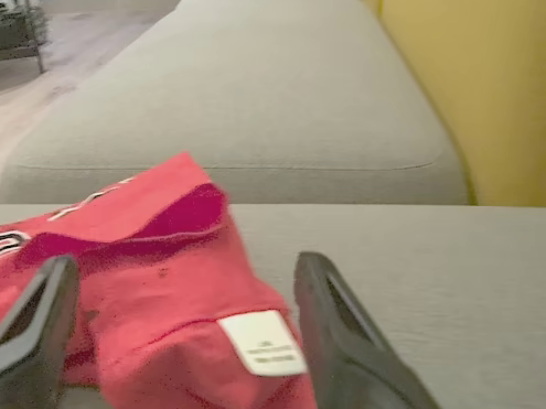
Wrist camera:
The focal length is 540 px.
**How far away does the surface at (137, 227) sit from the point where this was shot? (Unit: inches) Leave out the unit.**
9.5

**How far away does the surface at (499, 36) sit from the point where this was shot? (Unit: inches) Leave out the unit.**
22.0

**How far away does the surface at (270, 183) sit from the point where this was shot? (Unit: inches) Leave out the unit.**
22.7

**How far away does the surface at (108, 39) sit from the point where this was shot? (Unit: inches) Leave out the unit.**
100.4

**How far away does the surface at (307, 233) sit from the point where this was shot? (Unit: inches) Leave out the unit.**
15.2

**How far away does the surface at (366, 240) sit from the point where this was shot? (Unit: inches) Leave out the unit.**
14.8

